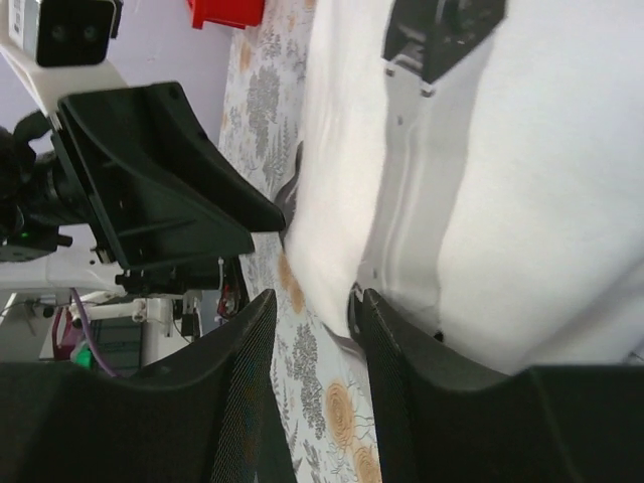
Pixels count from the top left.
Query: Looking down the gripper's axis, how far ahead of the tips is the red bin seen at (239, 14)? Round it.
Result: 41 centimeters
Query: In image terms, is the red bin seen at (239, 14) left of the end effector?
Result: yes
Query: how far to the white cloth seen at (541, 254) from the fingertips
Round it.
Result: 8 centimeters
